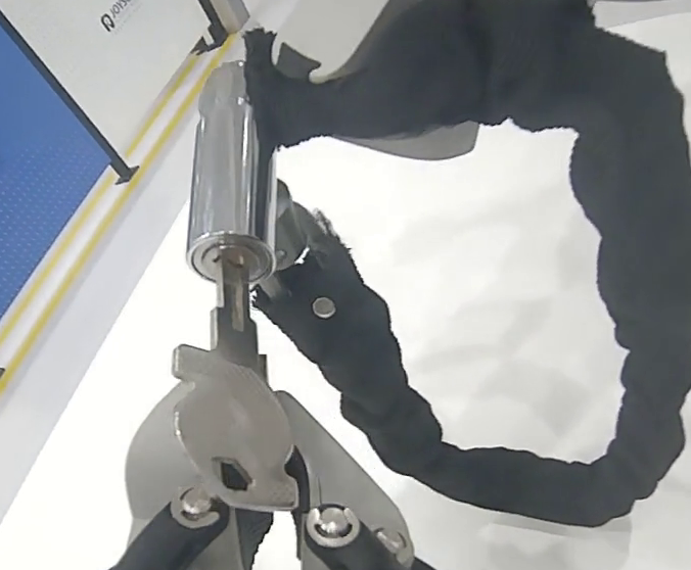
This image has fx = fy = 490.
Which of the key near [232, 418] and pixel [100, 135] is the camera farther from?

pixel [100, 135]

The lock near [227, 169] and pixel [100, 135]: distance?

3182 mm

What depth does the camera see the lock near [227, 169] at?

106 mm

Find the depth of pixel [51, 470].

422 mm

What distance is there between pixel [24, 390] and the key near [232, 418]?

2339 mm

